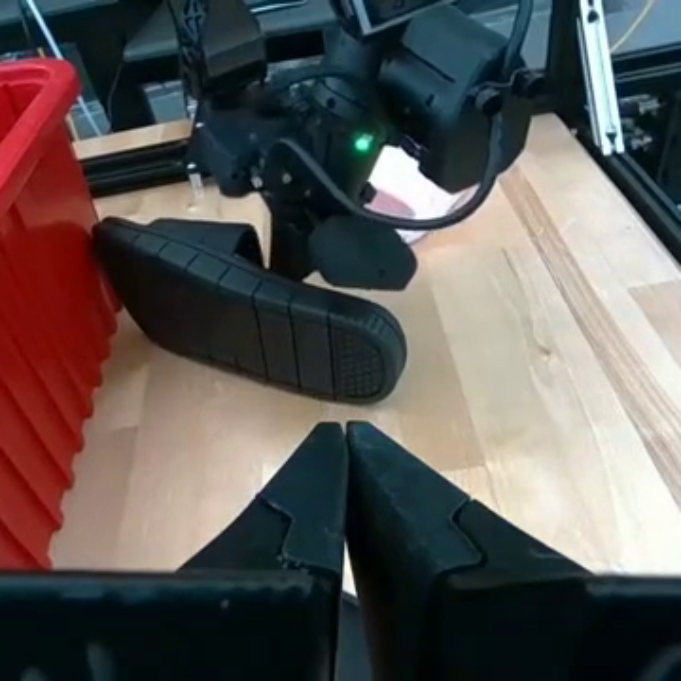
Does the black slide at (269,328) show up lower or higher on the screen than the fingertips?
higher
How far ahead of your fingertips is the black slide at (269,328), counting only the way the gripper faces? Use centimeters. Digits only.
29.4
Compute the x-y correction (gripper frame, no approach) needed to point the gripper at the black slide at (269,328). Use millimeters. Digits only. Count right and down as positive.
(-22, 74)
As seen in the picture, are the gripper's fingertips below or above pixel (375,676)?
above
